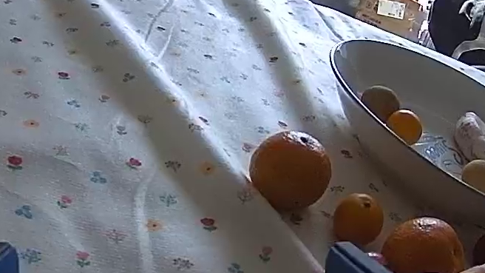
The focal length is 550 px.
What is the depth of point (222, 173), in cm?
26.1
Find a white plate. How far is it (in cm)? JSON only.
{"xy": [432, 84], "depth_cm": 41.3}
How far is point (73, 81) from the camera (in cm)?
30.7
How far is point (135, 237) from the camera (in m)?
0.219
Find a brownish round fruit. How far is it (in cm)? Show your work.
Position in the image: (289, 164)
Endpoints: (263, 141), (319, 198)
Apparent size = √((319 - 263)² + (198 - 141)²) = 80 px
True size ≈ 3.9 cm
Distance = focal length × true size / apparent size = 550 × 3.9 / 80 = 26.8 cm
